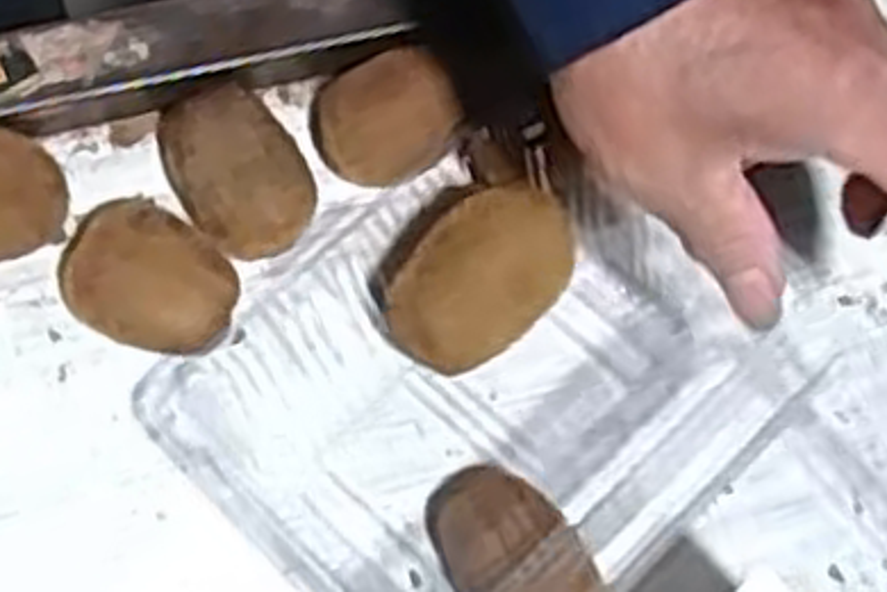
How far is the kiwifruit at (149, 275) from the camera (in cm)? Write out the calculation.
Edge pixels: (71, 236), (228, 330)
Actual span: about 6.1 cm
Span in pixels = sqrt((228 - 71)^2 + (330 - 236)^2) = 183 px
Focal length: about 1520 px
Distance from the camera = focal length * actual span / span in pixels = 1520 * 6.1 / 183 = 50.7 cm
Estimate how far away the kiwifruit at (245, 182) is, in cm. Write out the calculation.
Edge pixels: (190, 93), (283, 252)
Actual span: about 6.3 cm
Span in pixels = sqrt((283 - 190)^2 + (252 - 93)^2) = 184 px
Distance from the camera = focal length * actual span / span in pixels = 1520 * 6.3 / 184 = 52.0 cm
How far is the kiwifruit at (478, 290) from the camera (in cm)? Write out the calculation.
Edge pixels: (557, 198), (403, 353)
Actual span: about 7.2 cm
Span in pixels = sqrt((557 - 403)^2 + (353 - 198)^2) = 218 px
Distance from the camera = focal length * actual span / span in pixels = 1520 * 7.2 / 218 = 50.2 cm
